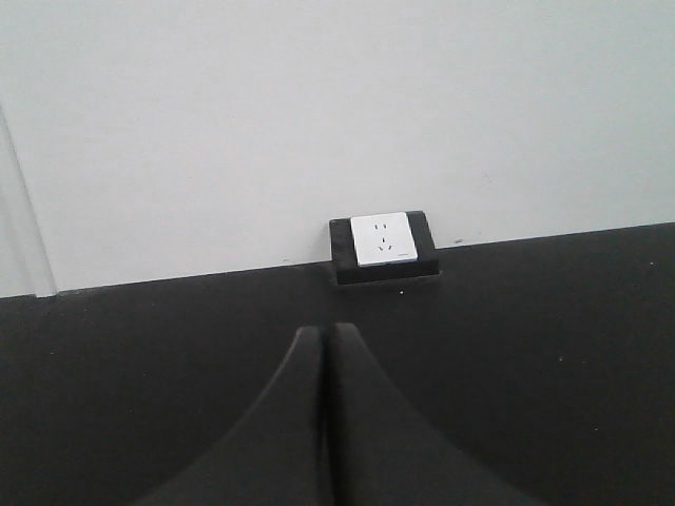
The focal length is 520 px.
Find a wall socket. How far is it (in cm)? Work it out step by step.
Location: (383, 236)
Edges: (355, 242), (411, 235)
Size in the image = sqrt((411 - 355)^2 + (242 - 235)^2) = 56 px
Physical size: about 8.4 cm
Distance from the camera = focal length * physical size / size in the image = 520 * 8.4 / 56 = 78.0 cm
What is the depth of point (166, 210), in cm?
76.6
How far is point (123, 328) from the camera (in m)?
0.671
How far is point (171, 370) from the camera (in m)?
0.575
